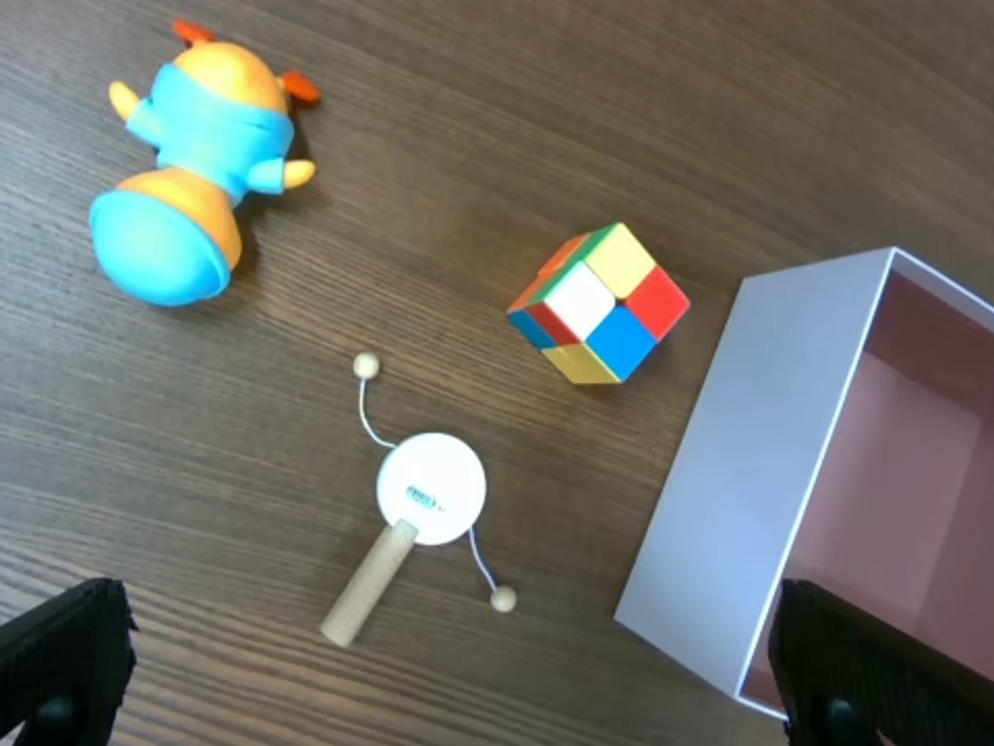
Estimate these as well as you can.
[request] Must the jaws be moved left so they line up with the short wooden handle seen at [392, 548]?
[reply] Yes.
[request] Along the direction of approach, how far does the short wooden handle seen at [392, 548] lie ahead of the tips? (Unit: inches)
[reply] I'd say 6.3 in.
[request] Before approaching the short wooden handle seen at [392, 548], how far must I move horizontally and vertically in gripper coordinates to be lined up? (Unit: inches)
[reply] Move the gripper 1.0 in left and 4.9 in down.
